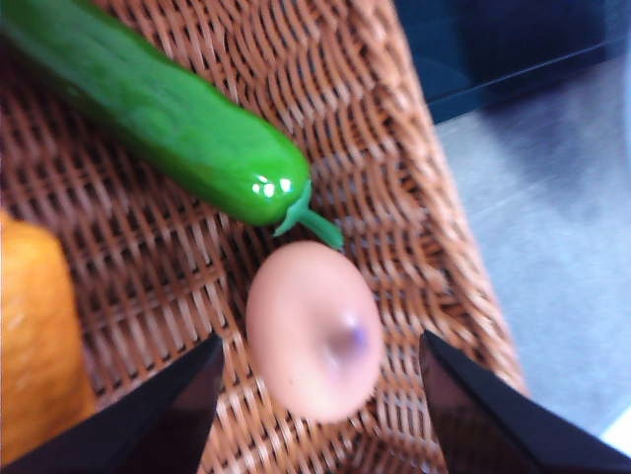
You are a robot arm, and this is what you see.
The distance from the camera to the orange vegetable is 0.101 metres.
The camera is separated from the egg by 0.133 metres.
From the lens, the green cucumber is about 0.129 metres away.
The green cucumber located at (163, 110) and the egg located at (314, 331) sit about 0.078 metres from each other.
To grasp the egg, the gripper must open about 0.043 metres.
